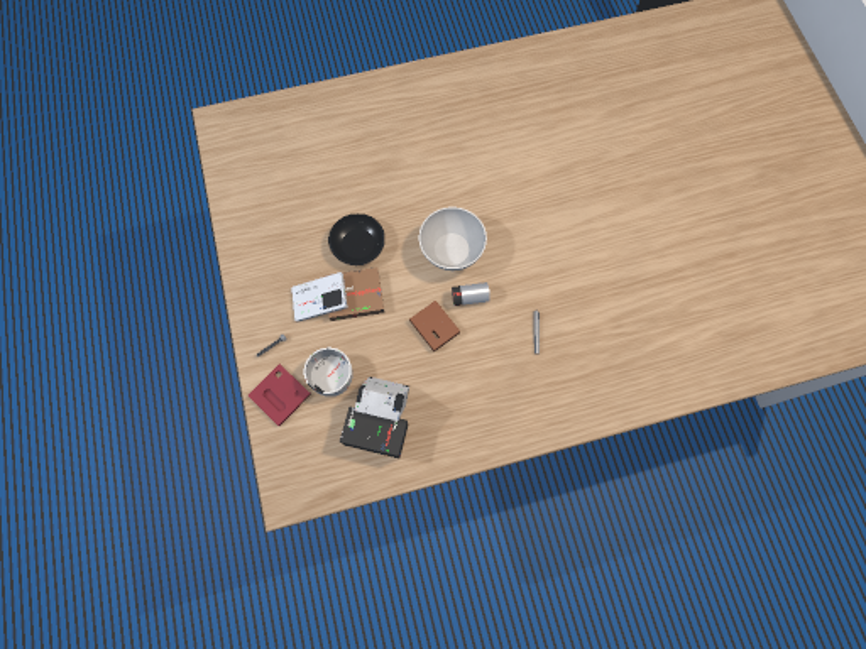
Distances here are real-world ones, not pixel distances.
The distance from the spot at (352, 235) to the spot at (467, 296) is 23.7 centimetres.
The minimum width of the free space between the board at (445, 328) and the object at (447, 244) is 5.4 centimetres.
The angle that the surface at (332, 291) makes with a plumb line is 71°.
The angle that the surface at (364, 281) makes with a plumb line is 90°.
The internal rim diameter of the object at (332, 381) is 6.9 centimetres.
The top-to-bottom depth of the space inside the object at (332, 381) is 3.5 centimetres.
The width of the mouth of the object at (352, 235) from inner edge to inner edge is 9.4 centimetres.
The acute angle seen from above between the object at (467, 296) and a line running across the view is 8°.
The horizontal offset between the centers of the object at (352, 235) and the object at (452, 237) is 16.6 centimetres.
